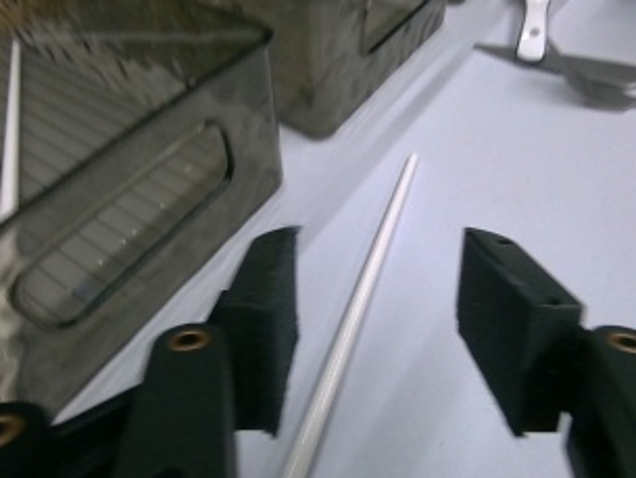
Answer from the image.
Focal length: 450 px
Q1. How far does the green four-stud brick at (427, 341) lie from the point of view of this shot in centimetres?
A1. No green four-stud brick visible.

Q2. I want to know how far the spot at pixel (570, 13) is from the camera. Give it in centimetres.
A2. Around 31.4 cm.

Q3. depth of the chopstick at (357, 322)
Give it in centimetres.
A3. Around 18.2 cm.

